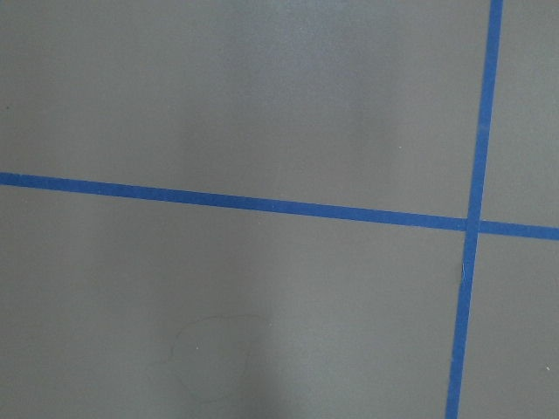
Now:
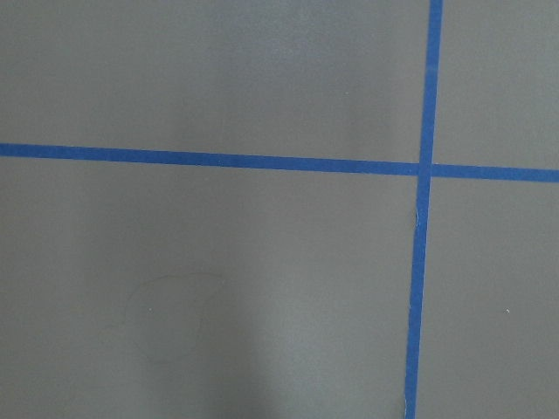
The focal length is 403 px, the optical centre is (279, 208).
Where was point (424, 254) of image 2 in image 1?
[469, 308]
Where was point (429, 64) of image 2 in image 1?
[481, 123]
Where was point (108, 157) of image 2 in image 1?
[166, 198]
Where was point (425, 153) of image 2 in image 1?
[474, 209]
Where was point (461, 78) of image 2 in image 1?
[512, 138]
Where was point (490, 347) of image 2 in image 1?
[529, 404]
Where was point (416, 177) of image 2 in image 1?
[464, 232]
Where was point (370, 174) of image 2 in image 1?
[419, 227]
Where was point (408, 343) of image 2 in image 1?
[448, 395]
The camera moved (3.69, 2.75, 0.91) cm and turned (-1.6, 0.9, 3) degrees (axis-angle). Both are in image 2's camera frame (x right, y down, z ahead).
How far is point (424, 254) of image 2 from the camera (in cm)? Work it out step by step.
In image 1: (469, 308)
Lens distortion: small
With the camera's turn undone = (469, 308) rotated by (1.6, -0.9, -3) degrees = (465, 286)
Shift in x = 465 − 424 = 41 px
Pixels from centre = 465 − 279 = 186 px
Depth = (focal length × move right − pixels from centre × move ahead) ÷ shift = (403 × 3.69 − 186 × 0.91) ÷ 41 = (1487.07 − 169.26) ÷ 41 = 1317.81 ÷ 41 = 32.1 cm
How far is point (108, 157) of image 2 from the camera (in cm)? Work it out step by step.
In image 1: (166, 198)
Lens distortion: small
With the camera's turn undone = (166, 198) rotated by (1.6, -0.9, -3) degrees = (158, 193)
Shift in x = 158 − 108 = 50 px
Pixels from centre = 158 − 279 = -121 px
Depth = (focal length × move right − pixels from centre × move ahead) ÷ shift = (403 × 3.69 − (-121) × 0.91) ÷ 50 = (1487.07 − (-110.11)) ÷ 50 = 1597.18 ÷ 50 = 31.9 cm
